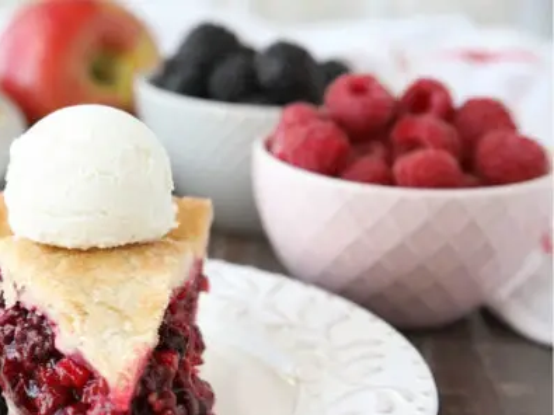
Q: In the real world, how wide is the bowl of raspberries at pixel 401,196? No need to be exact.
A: 11 centimetres
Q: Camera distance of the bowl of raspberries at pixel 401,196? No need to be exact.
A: 68 centimetres
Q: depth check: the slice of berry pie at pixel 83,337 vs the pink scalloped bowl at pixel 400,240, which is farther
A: The pink scalloped bowl
